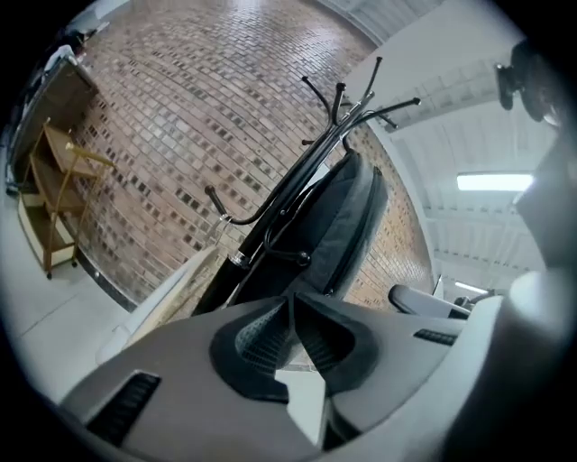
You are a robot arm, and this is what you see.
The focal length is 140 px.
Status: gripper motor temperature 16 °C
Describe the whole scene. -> A wide-angle, tilted view shows an indoor space with a brick wall and a white ceiling. A black coat rack with a dark bag-like item on it stands near the middle, and a gold-framed cart is off to the left. Part of the gripper fills the bottom of the view.
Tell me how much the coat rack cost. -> I can't tell the coat rack's price from a photo.
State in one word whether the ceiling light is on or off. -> On
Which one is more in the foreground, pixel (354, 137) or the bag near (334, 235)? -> bag near (334, 235)
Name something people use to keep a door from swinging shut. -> A doorstop
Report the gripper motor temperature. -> The gripper motor temperature is 16 °C.
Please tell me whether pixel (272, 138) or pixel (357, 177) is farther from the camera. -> pixel (272, 138)
